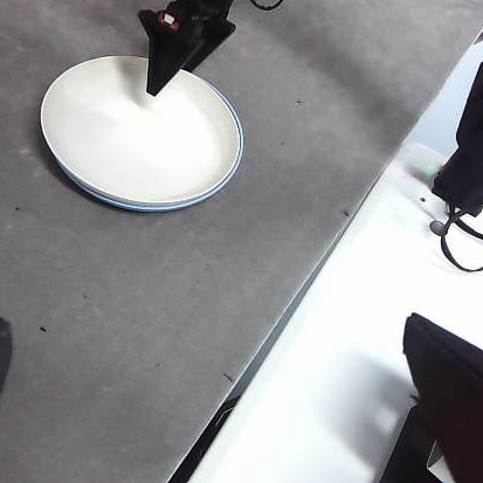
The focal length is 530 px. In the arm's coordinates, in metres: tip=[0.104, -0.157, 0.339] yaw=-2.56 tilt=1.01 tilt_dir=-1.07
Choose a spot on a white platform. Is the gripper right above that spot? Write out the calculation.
White platform: at (319, 415)
Spot straight below the gripper: below the picture
Gap right in the picture ≈ 0.131 m
Gap up in the picture ≈ 0.074 m
Picture right, in the arm's axes = (cos(yaw), sin(yaw)) = (cos(-2.56), sin(-2.56)) = (-0.836, -0.549)
Picture up, in the arm's axes = (-sin(yaw), cos(yaw)) = (0.549, -0.836)
Move = gap right · picture right + gap up · picture up = 0.131 · (-0.836, -0.549) + 0.074 · (0.549, -0.836) = (-0.069, -0.134) m
New position = tip + move = (0.104, -0.157) + (-0.069, -0.134) = (0.035, -0.291) m
Length of the move = √((-0.069)² + (-0.134)²) = 0.151 m
Lined up (within 0.02 m)? 0.151 ≥ 0.02, so no
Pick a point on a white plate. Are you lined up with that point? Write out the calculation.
White plate: at (145, 152)
Spot straight below the gripper: below the picture
Gap right in the picture ≈ -0.032 m
Gap up in the picture ≈ 0.324 m
Picture right, in the arm's axes = (cos(yaw), sin(yaw)) = (cos(-2.56), sin(-2.56)) = (-0.836, -0.549)
Picture up, in the arm's axes = (-sin(yaw), cos(yaw)) = (0.549, -0.836)
Move = gap right · picture right + gap up · picture up = -0.032 · (-0.836, -0.549) + 0.324 · (0.549, -0.836) = (0.205, -0.253) m
New position = tip + move = (0.104, -0.157) + (0.205, -0.253) = (0.309, -0.410) m
Length of the move = √(0.205² + (-0.253)²) = 0.326 m
Lined up (within 0.02 m)? 0.326 ≥ 0.02, so no
